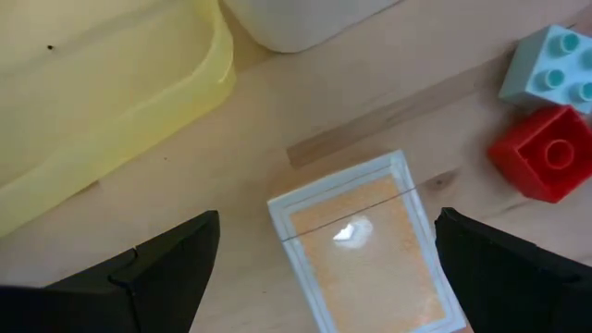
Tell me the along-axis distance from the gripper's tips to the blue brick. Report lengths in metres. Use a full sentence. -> Measured along the approach axis, the fingertips are short of the blue brick by 0.038 m.
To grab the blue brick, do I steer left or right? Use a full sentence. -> For alignment with the blue brick, the direction of travel is right.
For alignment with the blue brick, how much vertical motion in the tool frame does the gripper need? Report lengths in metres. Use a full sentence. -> In the gripper's frame, the blue brick's up/down displacement from the approach line is 0.048 m up.
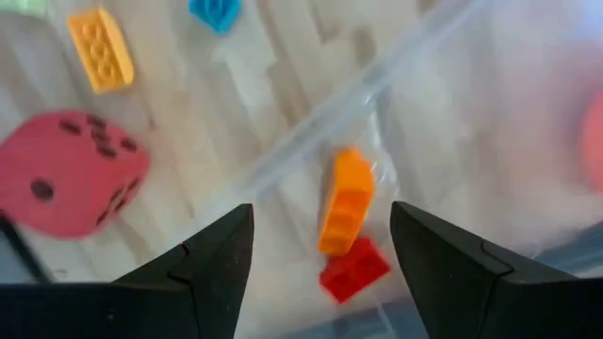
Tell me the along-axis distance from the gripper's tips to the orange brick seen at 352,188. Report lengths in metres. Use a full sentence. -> Measured along the approach axis, the fingertips are short of the orange brick seen at 352,188 by 0.125 m.
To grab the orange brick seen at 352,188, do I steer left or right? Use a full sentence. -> For alignment with the orange brick seen at 352,188, the direction of travel is right.
